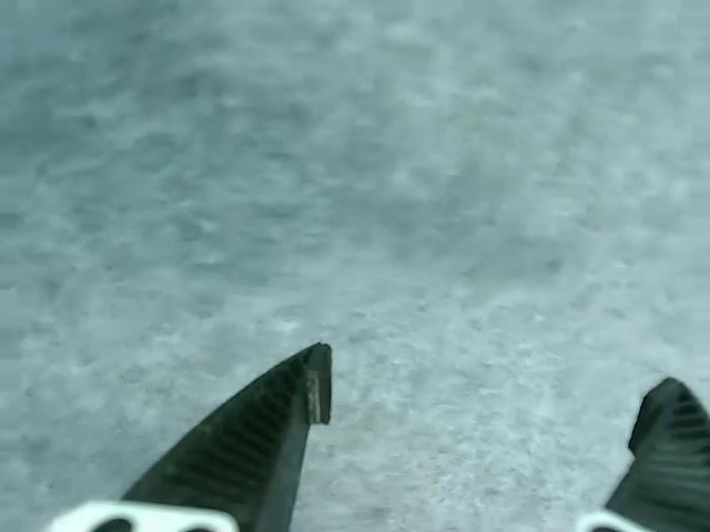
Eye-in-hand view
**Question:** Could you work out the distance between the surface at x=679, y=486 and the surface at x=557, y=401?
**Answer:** Approx. 0.075 meters

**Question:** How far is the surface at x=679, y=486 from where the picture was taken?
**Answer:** Approx. 0.081 meters

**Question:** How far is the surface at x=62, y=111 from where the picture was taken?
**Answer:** Approx. 0.123 meters

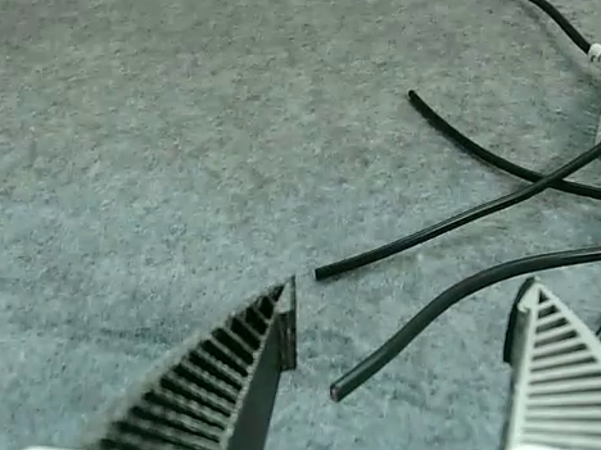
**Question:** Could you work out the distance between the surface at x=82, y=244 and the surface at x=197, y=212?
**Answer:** Approx. 0.047 meters

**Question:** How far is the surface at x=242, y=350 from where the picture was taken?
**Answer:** Approx. 0.106 meters

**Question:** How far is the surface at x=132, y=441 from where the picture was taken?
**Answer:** Approx. 0.084 meters

